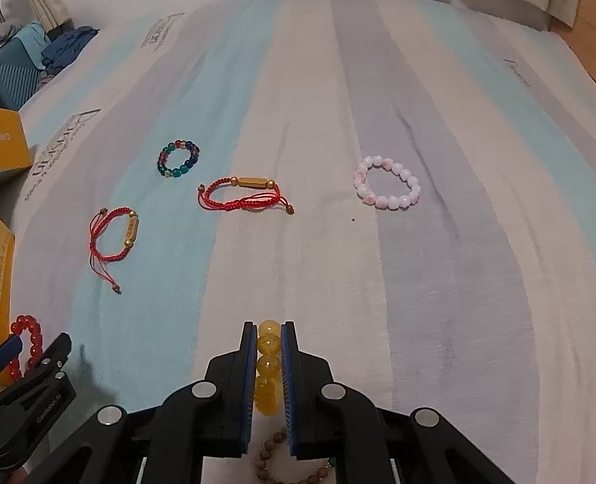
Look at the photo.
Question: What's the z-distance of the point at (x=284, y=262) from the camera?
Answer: 25.1 centimetres

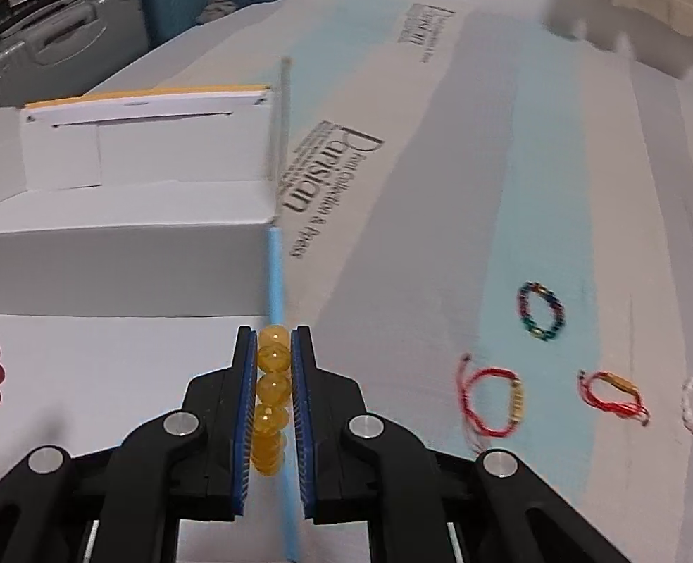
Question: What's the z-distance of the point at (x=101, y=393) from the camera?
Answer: 32.9 centimetres

